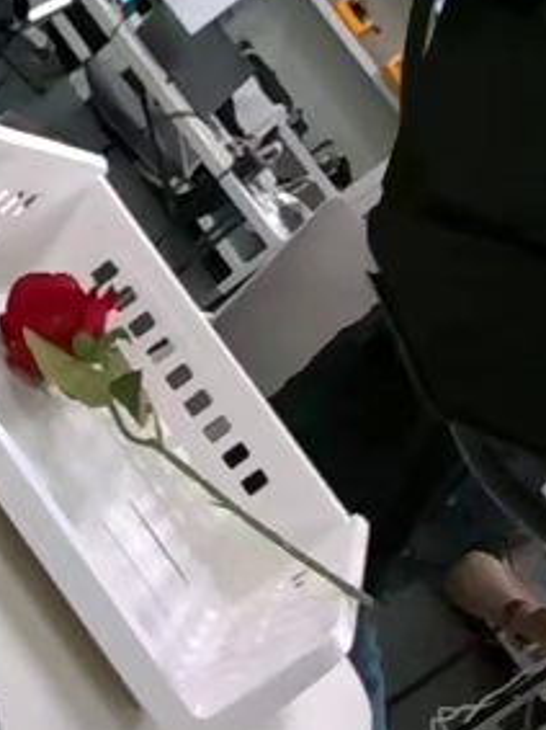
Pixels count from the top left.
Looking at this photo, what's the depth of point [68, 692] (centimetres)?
54.4 centimetres
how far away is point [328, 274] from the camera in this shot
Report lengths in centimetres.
169.2 centimetres
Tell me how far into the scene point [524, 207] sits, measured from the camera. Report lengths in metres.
0.102 metres
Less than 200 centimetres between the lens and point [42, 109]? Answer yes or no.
No
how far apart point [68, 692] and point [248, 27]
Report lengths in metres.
5.624 metres
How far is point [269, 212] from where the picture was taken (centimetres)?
279.7 centimetres
